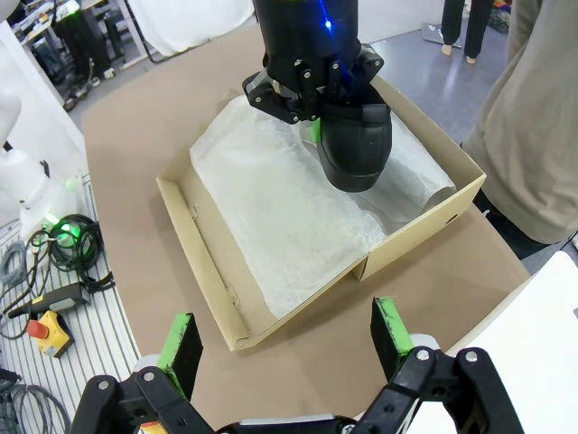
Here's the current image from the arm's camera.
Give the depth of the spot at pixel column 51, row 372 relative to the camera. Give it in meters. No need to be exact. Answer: Roughly 0.56 meters
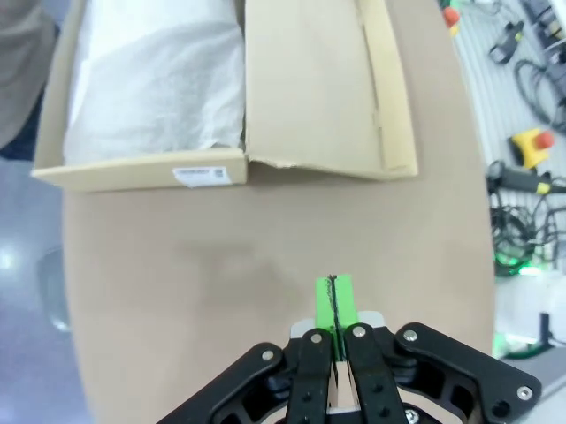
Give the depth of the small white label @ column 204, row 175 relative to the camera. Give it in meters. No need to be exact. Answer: Roughly 0.30 meters
